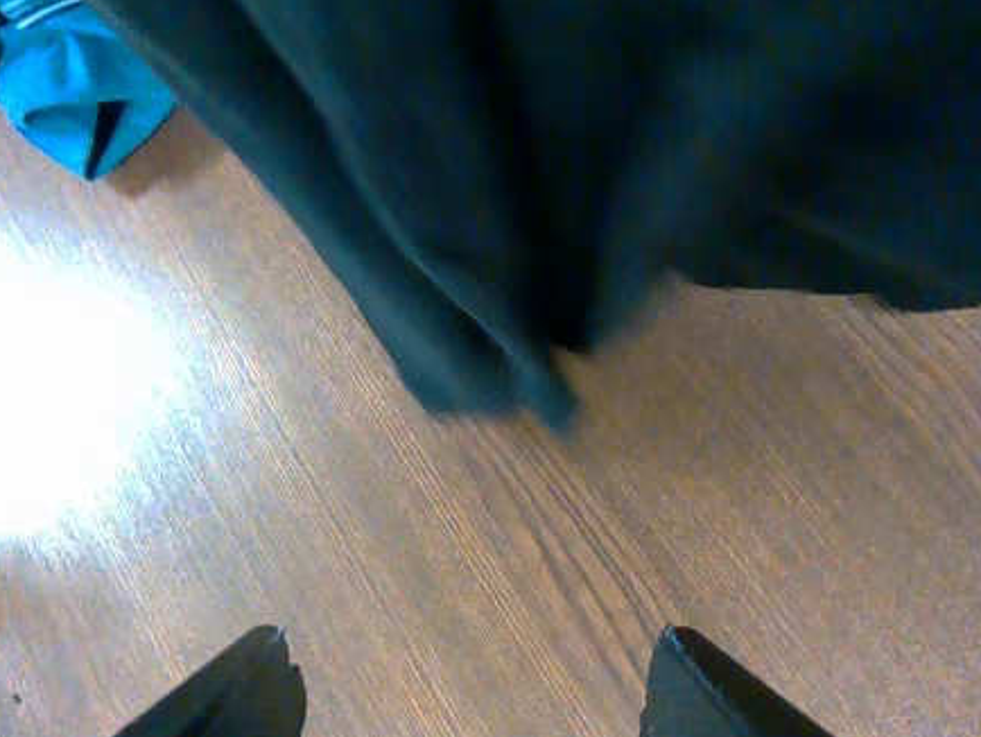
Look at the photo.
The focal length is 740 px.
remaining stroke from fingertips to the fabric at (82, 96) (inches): 12.8
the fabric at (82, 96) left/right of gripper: left
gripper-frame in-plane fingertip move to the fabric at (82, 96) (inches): left: 7.8 and up: 2.3
